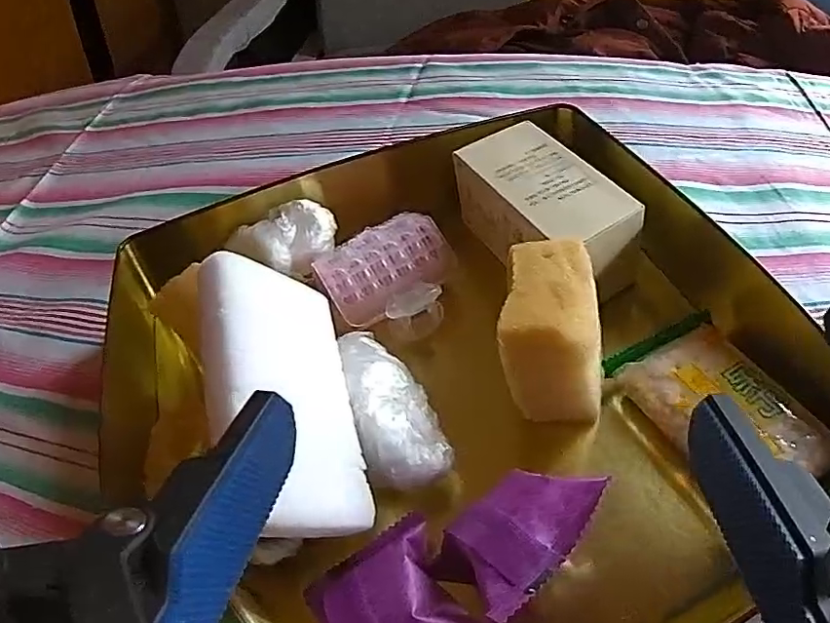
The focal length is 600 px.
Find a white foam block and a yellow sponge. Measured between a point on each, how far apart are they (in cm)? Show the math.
White foam block: at (268, 333), depth ≈ 18.8 cm
Yellow sponge: at (549, 320), depth ≈ 20.9 cm
Difference across the image ≈ 9.5 cm
Depth difference = 20.9 - 18.8 = 2.1 cm
Distance = sqrt(difference across the image^2 + depth difference^2) = sqrt(9.5^2 + 2.1^2) = 9.7 cm
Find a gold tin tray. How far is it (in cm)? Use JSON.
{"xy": [647, 589], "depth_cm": 19.0}
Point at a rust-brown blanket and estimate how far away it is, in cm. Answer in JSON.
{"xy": [772, 25], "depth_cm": 74.9}
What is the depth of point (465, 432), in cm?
24.8
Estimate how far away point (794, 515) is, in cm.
7.4
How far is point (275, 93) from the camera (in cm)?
50.4
